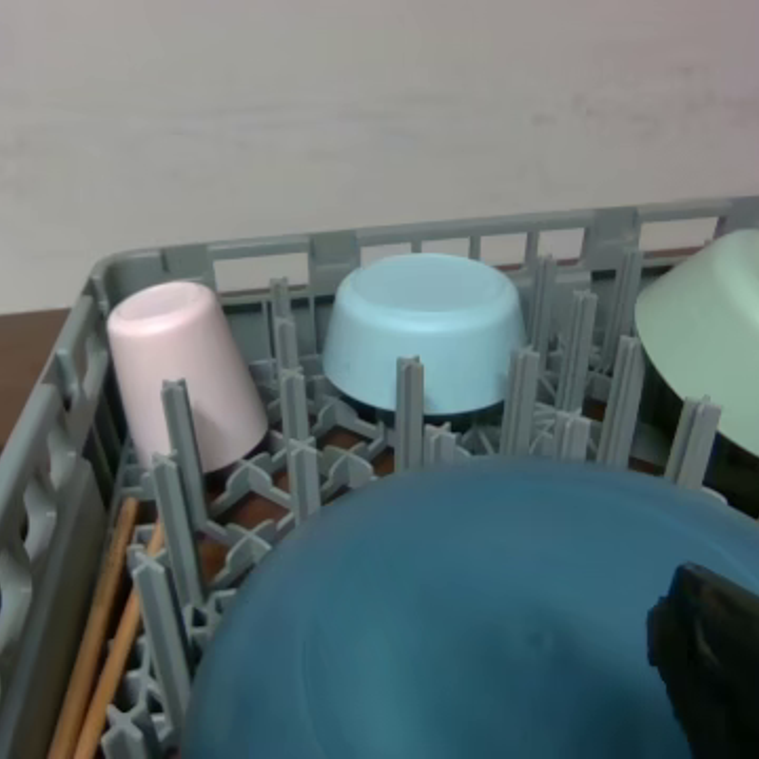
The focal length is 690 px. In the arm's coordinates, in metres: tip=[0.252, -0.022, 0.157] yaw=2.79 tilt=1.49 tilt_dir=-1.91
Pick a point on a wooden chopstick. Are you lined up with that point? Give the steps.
Wooden chopstick: at (127, 633)
Going straight down, the gripper lands: below the picture
Gap right in the picture ≈ -0.087 m
Gap up in the picture ≈ 0.122 m
Picture right, in the arm's axes = (cos(yaw), sin(yaw)) = (cos(2.79), sin(2.79)) = (-0.939, 0.344)
Picture up, in the arm's axes = (-sin(yaw), cos(yaw)) = (-0.344, -0.939)
Move = gap right × picture right + gap up × picture up = -0.087 × (-0.939, 0.344) + 0.122 × (-0.344, -0.939) = (0.040, -0.144) m
Target = tip + move = (0.252, -0.022) + (0.040, -0.144) = (0.292, -0.166) m
Length of the move = √(0.040² + (-0.144)²) = 0.149 m
Lined up (within 0.02 m)? 0.149 ≥ 0.02, so no
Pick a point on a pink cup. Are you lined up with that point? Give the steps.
Pink cup: at (173, 344)
Going straight down, the gripper lands: below the picture
Gap right in the picture ≈ -0.074 m
Gap up in the picture ≈ 0.231 m
Picture right, in the arm's axes = (cos(yaw), sin(yaw)) = (cos(2.79), sin(2.79)) = (-0.939, 0.344)
Picture up, in the arm's axes = (-sin(yaw), cos(yaw)) = (-0.344, -0.939)
Move = gap right × picture right + gap up × picture up = -0.074 × (-0.939, 0.344) + 0.231 × (-0.344, -0.939) = (-0.010, -0.242) m
Target = tip + move = (0.252, -0.022) + (-0.010, -0.242) = (0.242, -0.264) m
Length of the move = √((-0.010)² + (-0.242)²) = 0.242 m
Lined up (within 0.02 m)? 0.242 ≥ 0.02, so no
